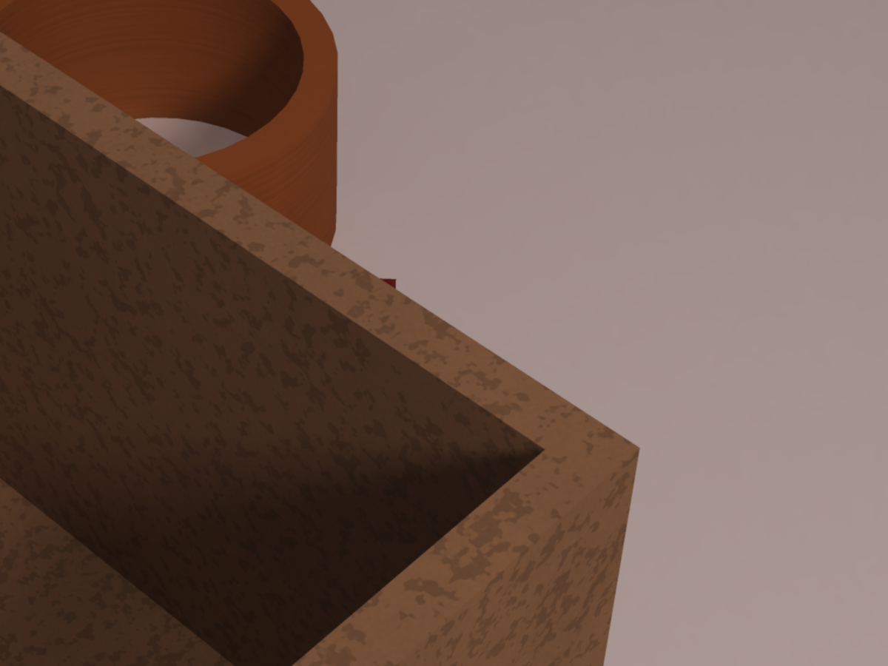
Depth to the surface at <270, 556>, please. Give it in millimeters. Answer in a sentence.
The scene depth at the surface at <270, 556> is 366mm.

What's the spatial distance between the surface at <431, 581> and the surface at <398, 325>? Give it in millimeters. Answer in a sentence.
The distance of the surface at <431, 581> from the surface at <398, 325> is about 49mm.

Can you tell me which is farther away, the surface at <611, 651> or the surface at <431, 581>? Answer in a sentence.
Comparing the surface at <611, 651> with the surface at <431, 581>, the object at greater depth is the surface at <611, 651>.

